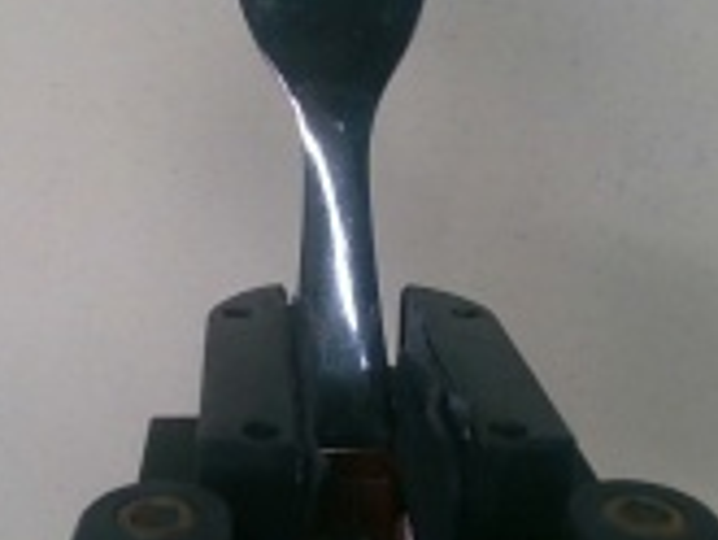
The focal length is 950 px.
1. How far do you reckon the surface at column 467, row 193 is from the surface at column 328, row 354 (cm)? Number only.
6.9
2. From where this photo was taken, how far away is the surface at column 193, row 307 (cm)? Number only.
17.1
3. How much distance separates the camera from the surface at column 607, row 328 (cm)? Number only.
15.6
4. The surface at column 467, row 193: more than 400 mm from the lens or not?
nope
